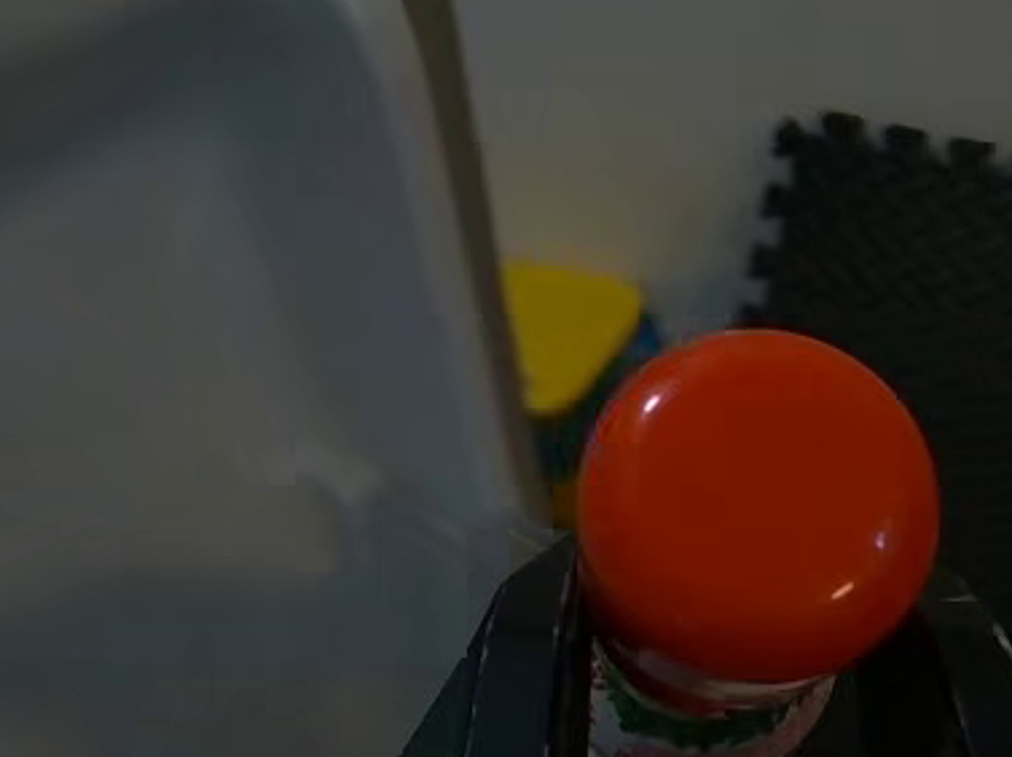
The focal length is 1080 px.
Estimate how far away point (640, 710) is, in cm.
9.9
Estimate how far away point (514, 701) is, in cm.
8.0
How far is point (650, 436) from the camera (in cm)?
8.6
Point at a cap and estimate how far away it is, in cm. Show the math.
Pixel: (761, 503)
Endpoints: (575, 507), (938, 507)
Apparent span = 938 - 575 = 363 px
Actual span ~ 2.8 cm
Distance = focal length * actual span / apparent span = 1080 * 2.8 / 363 = 8.3 cm
